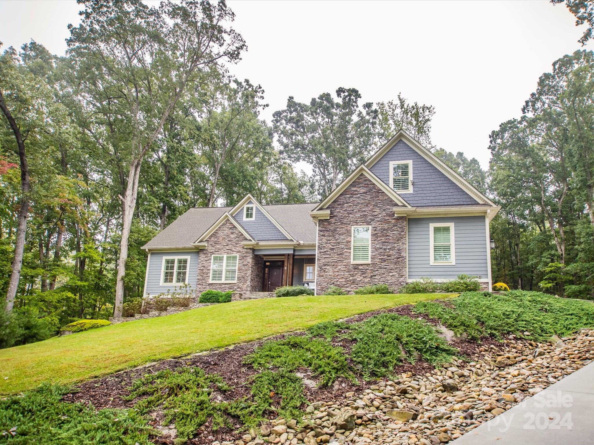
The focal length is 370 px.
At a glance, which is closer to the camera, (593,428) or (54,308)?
(593,428)

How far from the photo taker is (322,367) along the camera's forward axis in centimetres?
601

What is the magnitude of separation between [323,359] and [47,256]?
1067 inches

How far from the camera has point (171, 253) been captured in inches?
891

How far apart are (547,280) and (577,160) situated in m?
9.46

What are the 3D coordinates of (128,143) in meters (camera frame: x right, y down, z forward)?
(-10.08, -4.72, 22.28)

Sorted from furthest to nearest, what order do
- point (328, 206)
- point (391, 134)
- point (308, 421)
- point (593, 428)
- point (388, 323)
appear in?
point (391, 134), point (328, 206), point (388, 323), point (308, 421), point (593, 428)

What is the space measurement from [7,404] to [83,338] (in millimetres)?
7445

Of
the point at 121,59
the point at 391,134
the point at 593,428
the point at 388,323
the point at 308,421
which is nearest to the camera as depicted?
the point at 593,428

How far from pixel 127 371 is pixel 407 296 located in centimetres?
902

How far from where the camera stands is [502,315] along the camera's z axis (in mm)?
9008

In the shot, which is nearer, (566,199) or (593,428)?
(593,428)

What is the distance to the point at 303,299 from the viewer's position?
1395 cm

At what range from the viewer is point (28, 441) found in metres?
4.11

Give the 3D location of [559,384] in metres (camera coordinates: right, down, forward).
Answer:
(3.08, 1.91, 4.38)

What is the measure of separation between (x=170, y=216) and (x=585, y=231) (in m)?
31.1

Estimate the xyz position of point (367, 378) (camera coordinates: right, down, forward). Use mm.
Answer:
(1120, 2486, 5934)

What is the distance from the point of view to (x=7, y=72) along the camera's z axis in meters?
14.2

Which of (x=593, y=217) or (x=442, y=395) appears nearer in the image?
(x=442, y=395)

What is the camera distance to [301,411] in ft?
16.5

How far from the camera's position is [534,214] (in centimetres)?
3020

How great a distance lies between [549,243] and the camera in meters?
29.1

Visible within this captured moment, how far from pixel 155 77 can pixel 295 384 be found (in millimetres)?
22698
